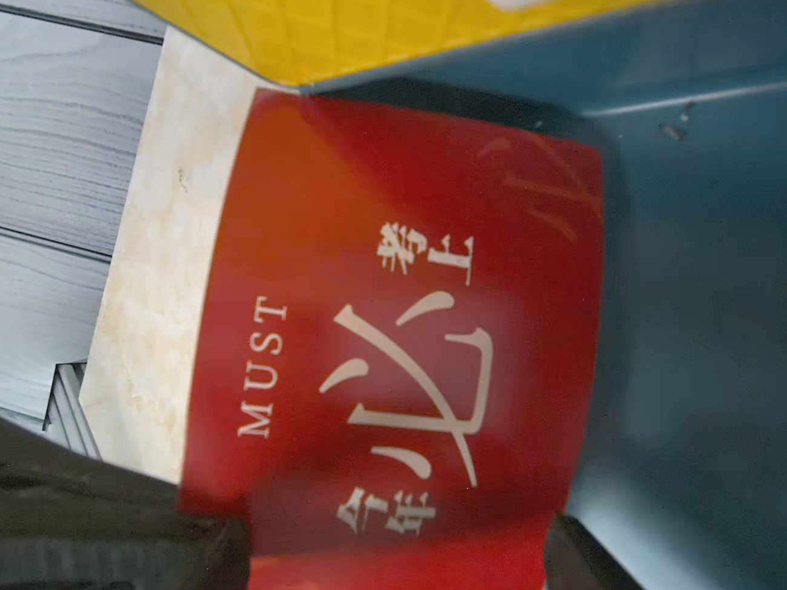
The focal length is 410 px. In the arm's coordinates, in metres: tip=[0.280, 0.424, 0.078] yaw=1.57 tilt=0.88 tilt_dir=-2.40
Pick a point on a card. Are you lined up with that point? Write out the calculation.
Card: pixel (391, 284)
Spot straight below the gripper: (402, 522)
Error right in the image ≈ 0.010 m, after correcting for the viewing angle (in raw pixels, the point is left of the landing spot)
Error up in the image ≈ 0.049 m
Image right, in the arm's axes = (cos(yaw), sin(yaw)) = (cos(1.57), sin(1.57)) = (0.001, 1.000)
Image up, in the arm's axes = (-sin(yaw), cos(yaw)) = (-1.000, 0.001)
Move = error right · image right + error up · image up = 0.010 · (0.001, 1.000) + 0.049 · (-1.000, 0.001) = (-0.049, 0.010) m
New position = tip + move = (0.280, 0.424) + (-0.049, 0.010) = (0.231, 0.434) m
Distance to move = √((-0.049)² + 0.010²) = 0.050 m
Lined up (within 0.02 m)? 0.050 ≥ 0.02, so no
